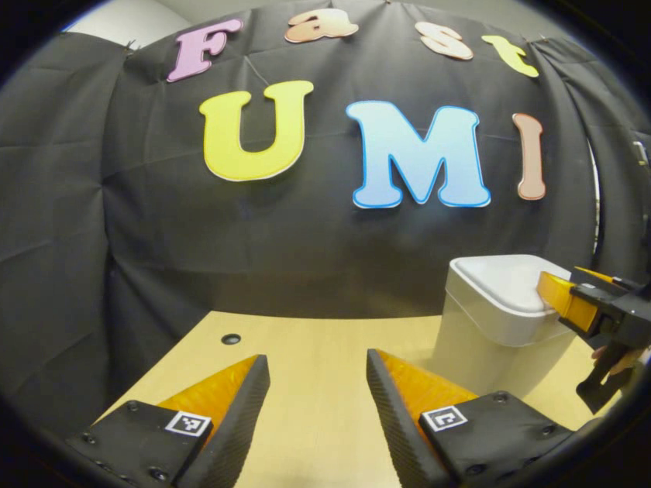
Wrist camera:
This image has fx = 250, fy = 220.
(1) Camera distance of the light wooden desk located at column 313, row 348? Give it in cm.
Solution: Somewhere near 58.4 centimetres.
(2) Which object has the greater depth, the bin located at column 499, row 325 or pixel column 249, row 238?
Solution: That's pixel column 249, row 238.
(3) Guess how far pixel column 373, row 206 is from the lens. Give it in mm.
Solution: Maybe 598 millimetres.
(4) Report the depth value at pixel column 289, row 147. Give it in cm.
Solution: I'd estimate 59.8 centimetres.
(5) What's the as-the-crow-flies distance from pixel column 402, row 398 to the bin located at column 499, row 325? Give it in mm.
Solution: It comes to 230 millimetres.
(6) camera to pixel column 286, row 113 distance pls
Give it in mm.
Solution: Approximately 581 millimetres.
